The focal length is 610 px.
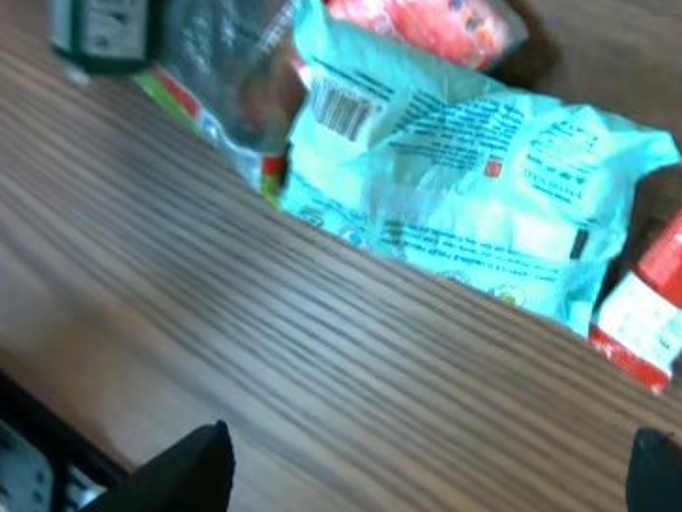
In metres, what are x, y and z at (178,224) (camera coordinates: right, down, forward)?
(-0.080, -0.016, 0.320)

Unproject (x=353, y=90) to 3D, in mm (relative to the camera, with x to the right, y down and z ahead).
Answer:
(4, -49, 181)

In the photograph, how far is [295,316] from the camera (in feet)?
0.958

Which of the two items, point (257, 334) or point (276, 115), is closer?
point (276, 115)

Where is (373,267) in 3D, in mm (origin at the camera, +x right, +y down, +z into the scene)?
(15, 5, 261)

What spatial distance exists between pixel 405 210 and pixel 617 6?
96mm

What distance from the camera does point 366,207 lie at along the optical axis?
19.2 cm

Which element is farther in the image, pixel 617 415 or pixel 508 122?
pixel 617 415

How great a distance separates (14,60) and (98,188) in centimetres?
9.0

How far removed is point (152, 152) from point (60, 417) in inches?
8.19

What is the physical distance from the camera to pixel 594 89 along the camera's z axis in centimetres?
19.3

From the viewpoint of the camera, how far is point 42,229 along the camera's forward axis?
386 mm

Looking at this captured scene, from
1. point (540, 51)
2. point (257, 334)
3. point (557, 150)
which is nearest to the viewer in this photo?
point (557, 150)

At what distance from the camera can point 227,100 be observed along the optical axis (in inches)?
9.71

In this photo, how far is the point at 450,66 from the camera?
0.182 m

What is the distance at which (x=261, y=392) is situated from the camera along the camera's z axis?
31.8 centimetres

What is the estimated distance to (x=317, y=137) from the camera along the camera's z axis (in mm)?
190

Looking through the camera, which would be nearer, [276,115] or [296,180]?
[296,180]

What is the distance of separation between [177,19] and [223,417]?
20.0 cm

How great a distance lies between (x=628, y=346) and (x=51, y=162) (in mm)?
320

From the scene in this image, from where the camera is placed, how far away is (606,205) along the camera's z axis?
0.178 m

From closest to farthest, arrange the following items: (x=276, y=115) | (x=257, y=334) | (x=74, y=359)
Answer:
(x=276, y=115) → (x=257, y=334) → (x=74, y=359)

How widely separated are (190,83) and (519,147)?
5.69 inches
